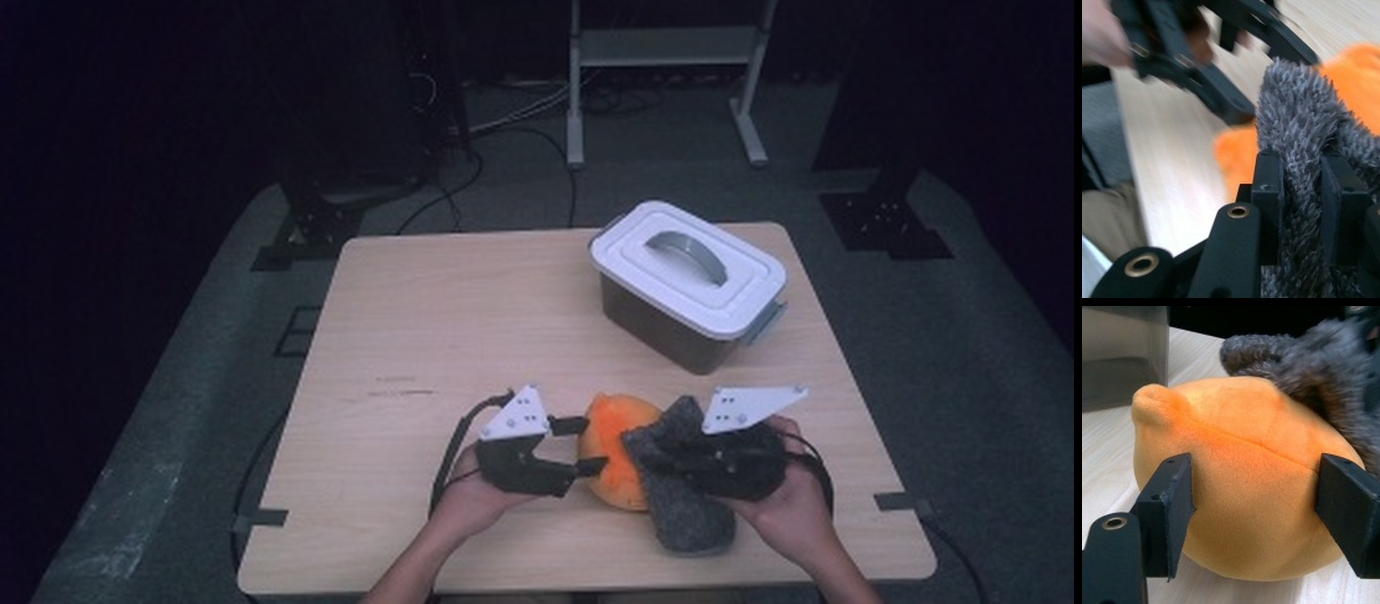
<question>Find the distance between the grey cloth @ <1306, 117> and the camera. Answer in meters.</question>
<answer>0.093 m.</answer>
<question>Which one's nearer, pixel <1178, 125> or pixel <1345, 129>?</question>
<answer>Pixel <1345, 129>.</answer>
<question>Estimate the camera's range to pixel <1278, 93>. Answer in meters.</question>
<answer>0.098 m.</answer>
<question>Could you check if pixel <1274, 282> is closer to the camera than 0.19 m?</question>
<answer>Yes.</answer>
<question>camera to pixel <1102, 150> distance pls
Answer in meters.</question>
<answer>1.345 m.</answer>
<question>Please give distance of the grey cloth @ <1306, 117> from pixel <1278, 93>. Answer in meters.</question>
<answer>0.014 m.</answer>
